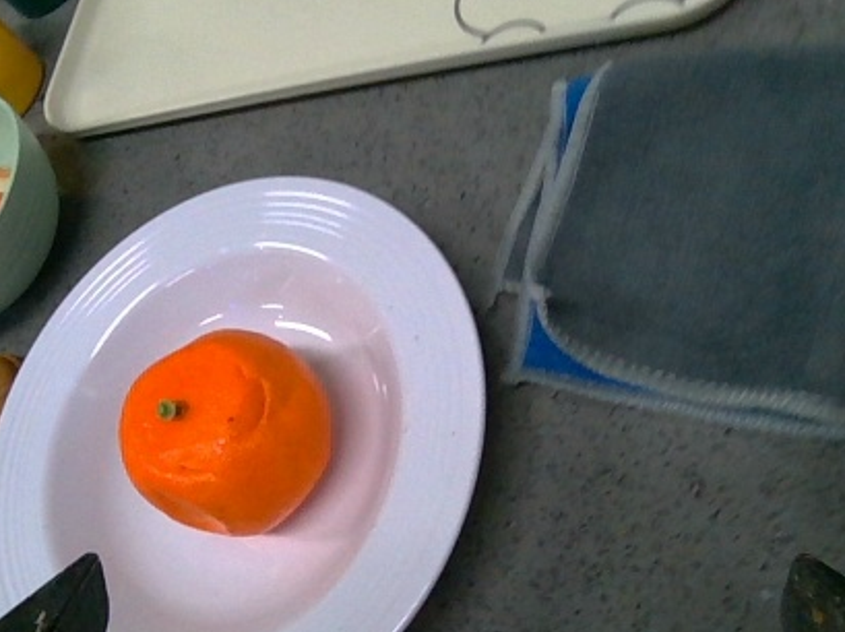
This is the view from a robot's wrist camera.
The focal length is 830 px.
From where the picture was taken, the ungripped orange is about 270 mm away.
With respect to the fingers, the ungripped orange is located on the left.
